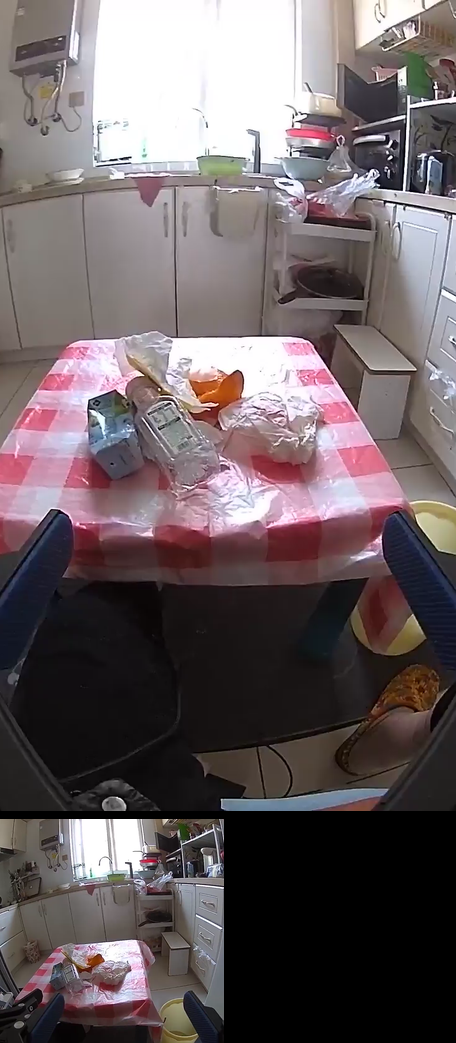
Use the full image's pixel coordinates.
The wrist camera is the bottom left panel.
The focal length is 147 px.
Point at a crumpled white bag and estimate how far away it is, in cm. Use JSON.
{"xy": [112, 972], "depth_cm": 51.0}
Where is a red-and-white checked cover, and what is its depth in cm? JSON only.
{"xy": [124, 998], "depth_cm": 42.0}
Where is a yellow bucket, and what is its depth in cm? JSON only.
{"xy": [174, 1029], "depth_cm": 62.5}
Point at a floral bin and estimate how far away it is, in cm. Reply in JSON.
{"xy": [32, 952], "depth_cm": 157.3}
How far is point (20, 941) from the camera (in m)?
1.539
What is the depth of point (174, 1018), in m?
0.635
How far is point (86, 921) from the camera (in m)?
1.625
